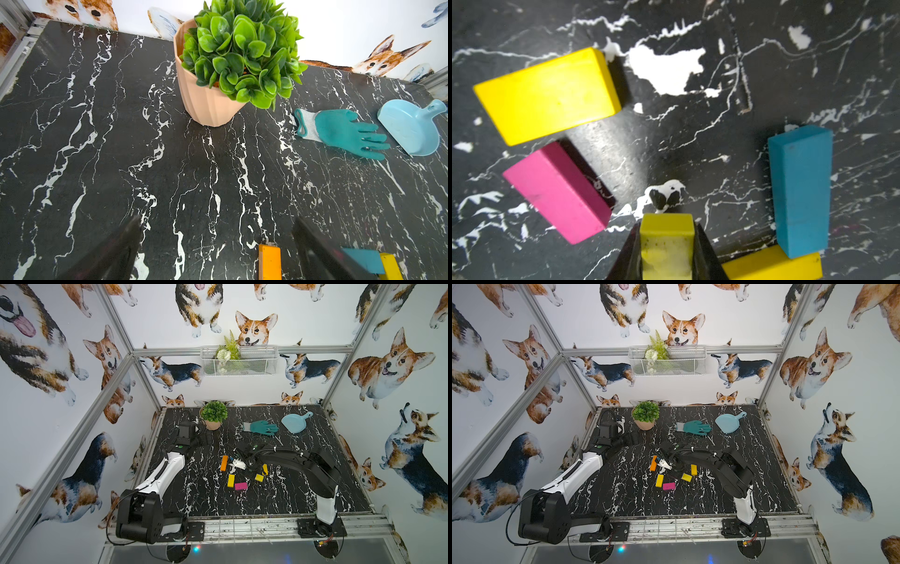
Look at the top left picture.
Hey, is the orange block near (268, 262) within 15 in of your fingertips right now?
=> Yes
